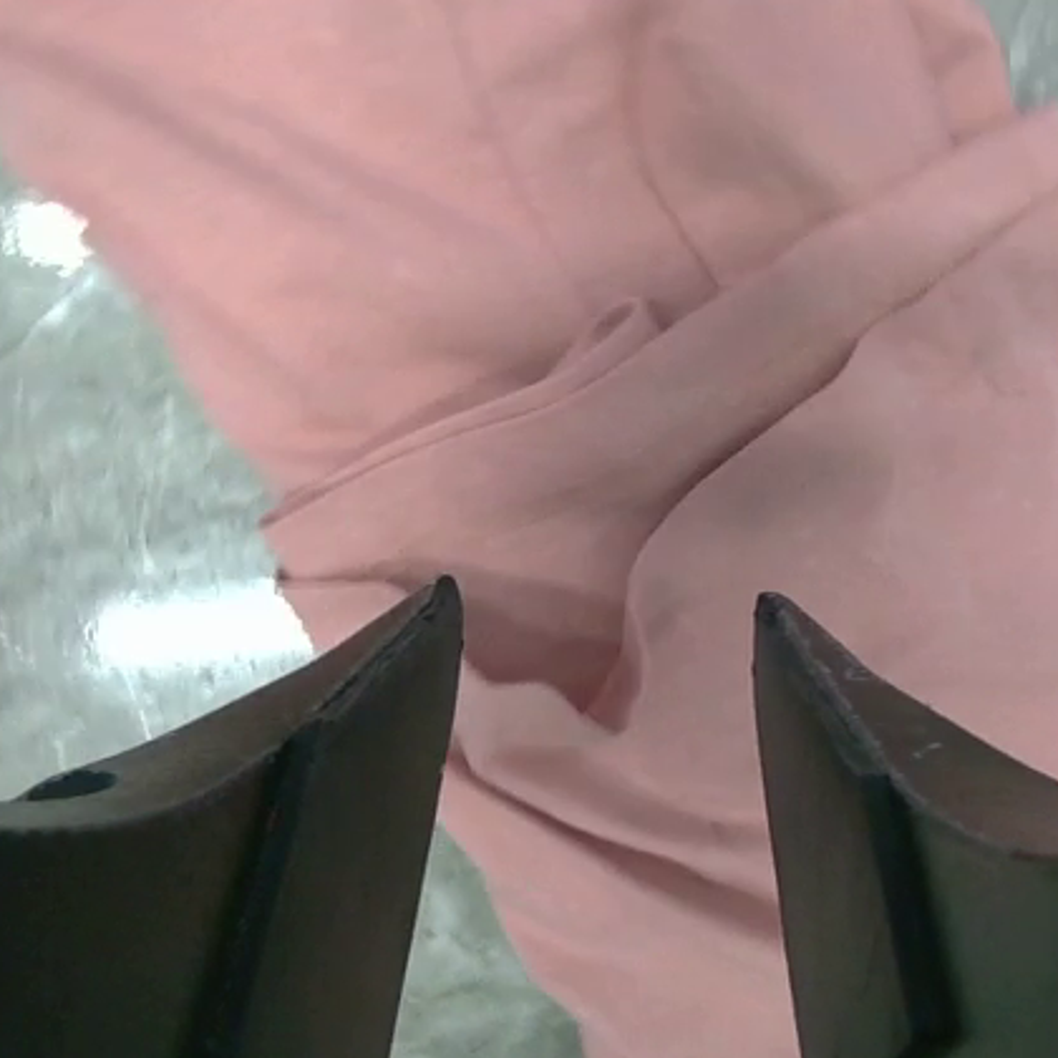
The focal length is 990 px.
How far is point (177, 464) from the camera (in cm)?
23.8
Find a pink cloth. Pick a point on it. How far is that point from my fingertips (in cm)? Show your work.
Where the fingertips would meet: pixel (604, 612), depth ~ 14.9 cm
Pink cloth: pixel (623, 260), depth ~ 23.1 cm
Forward = object depth - fingertip depth = 23.1 - 14.9 = 8.2 cm
Right of the fingertips ~ 0.1 cm
Down from the fingertips ~ -7.3 cm
Straight-line distance = sqrt(forward**2 + right**2 + down**2) = sqrt(8.2**2 + 0.1**2 + (-7.3)**2) = 11.0 cm
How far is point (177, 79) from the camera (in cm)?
20.8
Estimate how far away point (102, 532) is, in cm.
23.8
